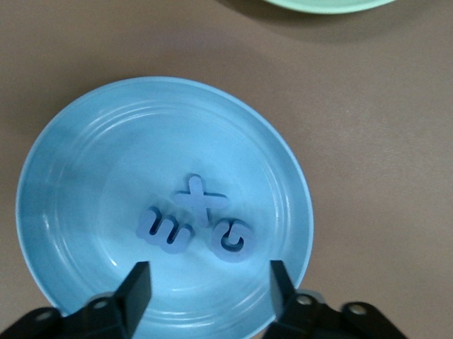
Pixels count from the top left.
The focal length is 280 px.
Question: How much do the fingers need to go left or right to get in line with the blue plate at (117, 167)? (in mm) Write numbers in words.
Answer: Seventy-two millimetres to the left.

Question: How far should the end effector advance along its axis to be level with the blue plate at (117, 167)? (in mm) Write numbers in words.
Answer: Forty-nine millimetres.

Question: Which one, up or down in the camera frame, makes the tool point straight at the blue plate at (117, 167)?
Answer: Up.

